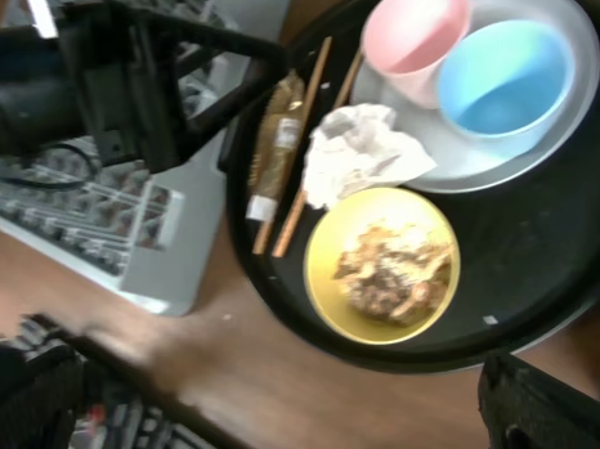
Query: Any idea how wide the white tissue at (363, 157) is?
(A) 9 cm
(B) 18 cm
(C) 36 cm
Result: A
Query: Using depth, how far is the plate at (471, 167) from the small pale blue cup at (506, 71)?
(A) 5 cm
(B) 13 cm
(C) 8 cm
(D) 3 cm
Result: C
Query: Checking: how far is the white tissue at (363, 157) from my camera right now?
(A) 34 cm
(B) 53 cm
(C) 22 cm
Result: A
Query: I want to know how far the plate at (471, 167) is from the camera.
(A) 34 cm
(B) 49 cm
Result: A
